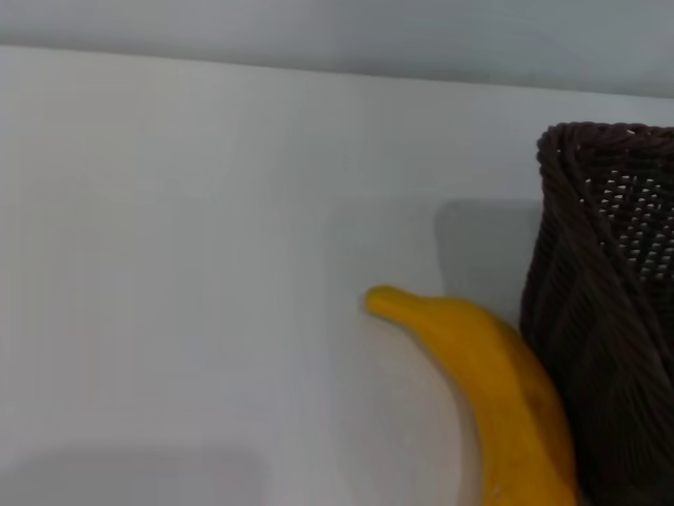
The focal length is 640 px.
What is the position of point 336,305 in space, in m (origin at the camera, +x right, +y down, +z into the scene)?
(0.003, 0.026, 0.342)

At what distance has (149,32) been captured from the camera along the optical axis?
0.436m

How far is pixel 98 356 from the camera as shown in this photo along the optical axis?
29.5cm

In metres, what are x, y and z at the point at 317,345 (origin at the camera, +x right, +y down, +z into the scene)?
(-0.006, 0.045, 0.324)

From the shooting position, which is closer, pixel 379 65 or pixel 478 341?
pixel 478 341

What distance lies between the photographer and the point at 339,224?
1.244ft

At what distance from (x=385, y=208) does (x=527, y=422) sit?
0.161 metres

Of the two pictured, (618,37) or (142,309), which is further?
(618,37)

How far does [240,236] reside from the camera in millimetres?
356

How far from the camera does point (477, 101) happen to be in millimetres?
490

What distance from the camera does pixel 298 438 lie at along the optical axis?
0.292 m

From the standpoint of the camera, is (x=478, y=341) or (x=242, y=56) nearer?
(x=478, y=341)

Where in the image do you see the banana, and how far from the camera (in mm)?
[494, 390], 297 mm

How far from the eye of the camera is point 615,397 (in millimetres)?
256

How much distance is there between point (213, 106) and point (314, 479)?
248mm

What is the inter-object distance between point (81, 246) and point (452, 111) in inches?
11.03

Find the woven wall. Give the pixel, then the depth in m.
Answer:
(611, 316), 0.242 m

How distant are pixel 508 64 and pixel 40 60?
34.3cm

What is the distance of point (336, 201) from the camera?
390mm
